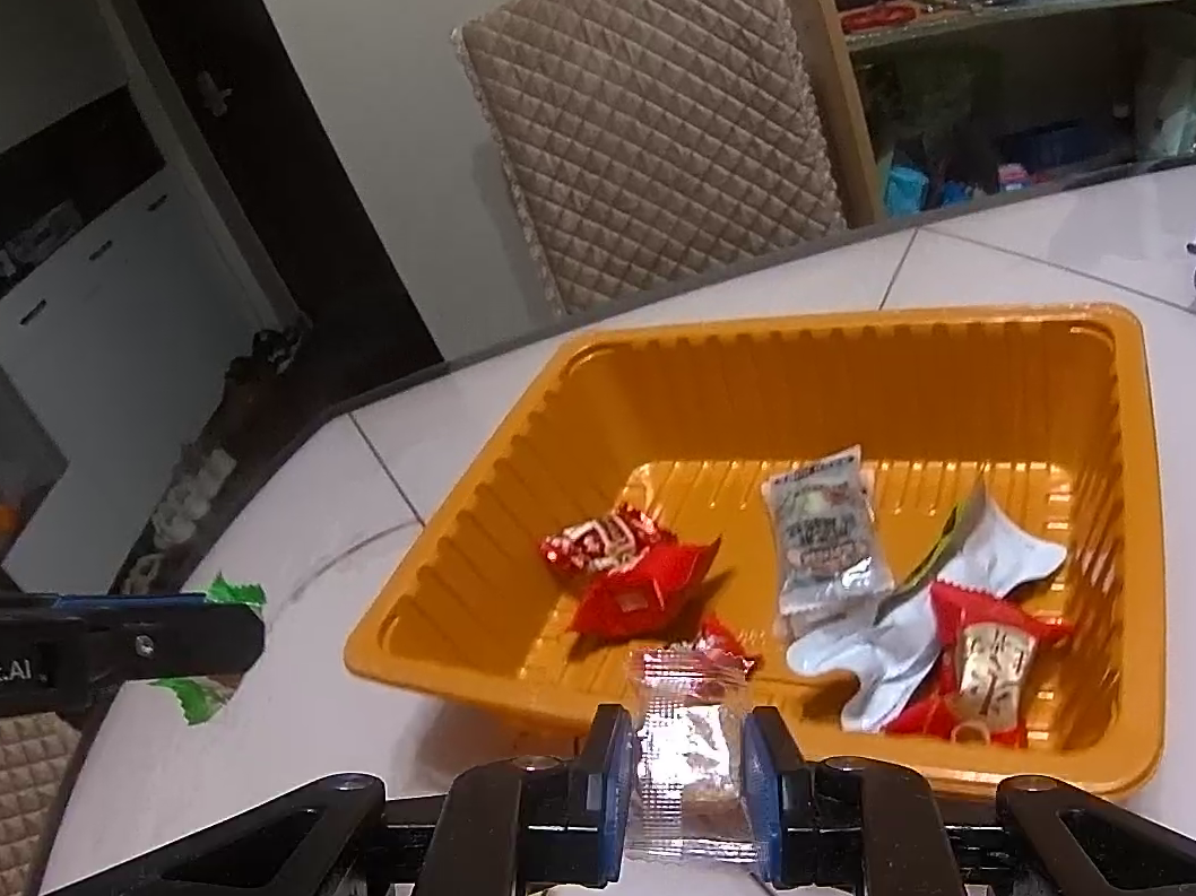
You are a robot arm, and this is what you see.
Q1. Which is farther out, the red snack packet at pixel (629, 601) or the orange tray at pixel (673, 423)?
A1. The orange tray

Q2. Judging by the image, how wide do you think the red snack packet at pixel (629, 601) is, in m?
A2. 0.029 metres

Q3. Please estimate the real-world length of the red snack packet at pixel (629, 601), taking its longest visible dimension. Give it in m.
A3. 0.066 metres

